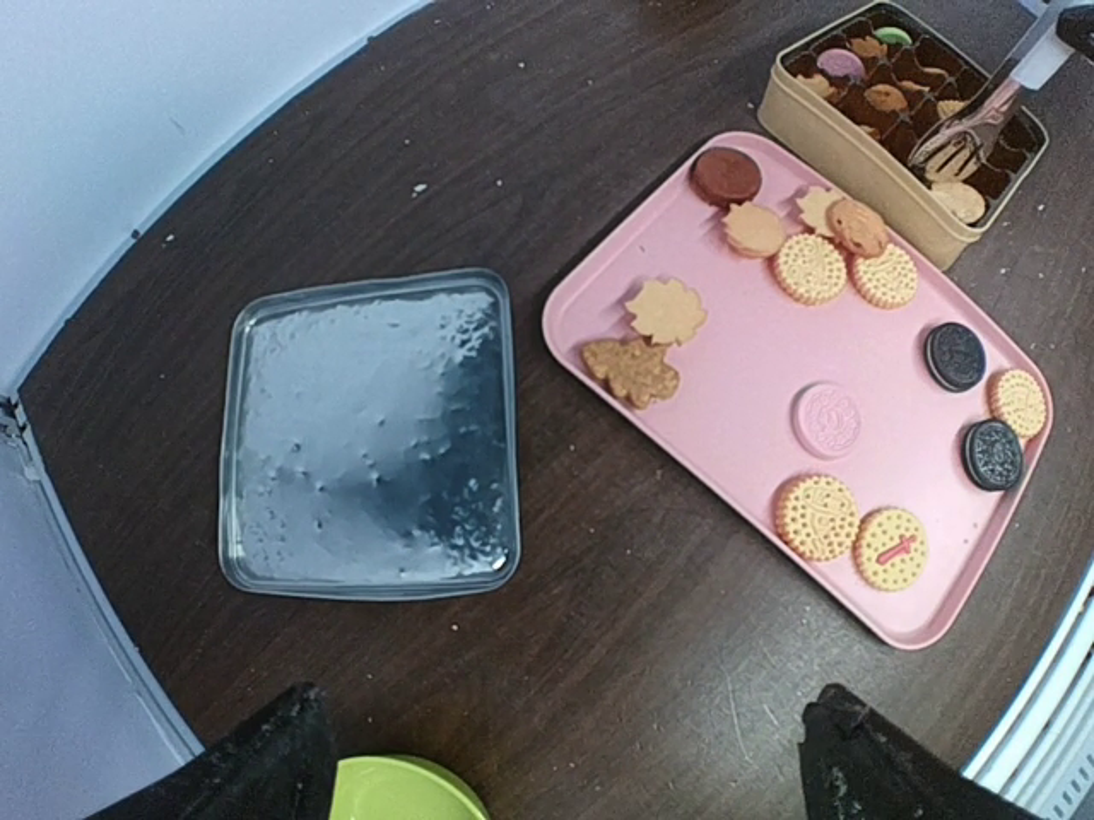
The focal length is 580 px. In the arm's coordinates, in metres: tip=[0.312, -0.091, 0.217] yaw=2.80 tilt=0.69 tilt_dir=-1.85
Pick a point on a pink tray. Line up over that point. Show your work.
Pink tray: pixel (761, 349)
Where the gripper would land: (589, 628)
Offset right in the picture ≈ 0.103 m
Offset up in the picture ≈ 0.156 m
Picture right, in the arm's axes = (cos(yaw), sin(yaw)) = (cos(2.80), sin(2.80)) = (-0.942, 0.335)
Picture up, in the arm's axes = (-sin(yaw), cos(yaw)) = (-0.335, -0.942)
Move = offset right × picture right + offset up × picture up = 0.103 × (-0.942, 0.335) + 0.156 × (-0.335, -0.942) = (-0.149, -0.112) m
New position = tip + move = (0.312, -0.091) + (-0.149, -0.112) = (0.163, -0.203) m
Distance to move = √((-0.149)² + (-0.112)²) = 0.186 m
Lined up before moving (within 0.02 m)? 0.186 ≥ 0.02, so no
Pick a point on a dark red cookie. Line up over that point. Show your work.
Dark red cookie: pixel (727, 178)
Where the gripper would land: (589, 628)
Offset right in the picture ≈ 0.091 m
Offset up in the picture ≈ 0.268 m
Picture right, in the arm's axes = (cos(yaw), sin(yaw)) = (cos(2.80), sin(2.80)) = (-0.942, 0.335)
Picture up, in the arm's axes = (-sin(yaw), cos(yaw)) = (-0.335, -0.942)
Move = offset right × picture right + offset up × picture up = 0.091 × (-0.942, 0.335) + 0.268 × (-0.335, -0.942) = (-0.176, -0.222) m
New position = tip + move = (0.312, -0.091) + (-0.176, -0.222) = (0.136, -0.313) m
Distance to move = √((-0.176)² + (-0.222)²) = 0.283 m
Lined up before moving (within 0.02 m)? 0.283 ≥ 0.02, so no
